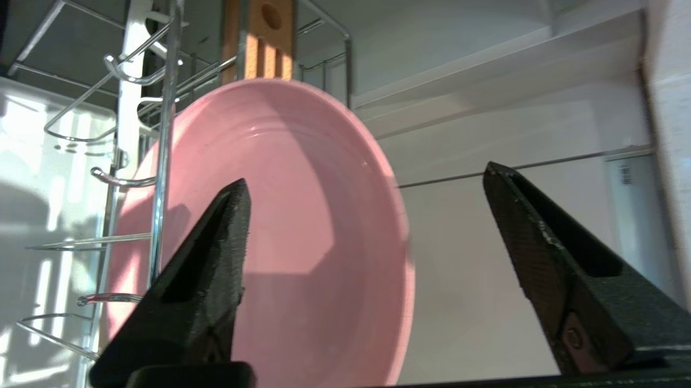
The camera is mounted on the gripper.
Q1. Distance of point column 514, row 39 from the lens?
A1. 0.294 m

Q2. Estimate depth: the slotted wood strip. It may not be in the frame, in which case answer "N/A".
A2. 0.275 m

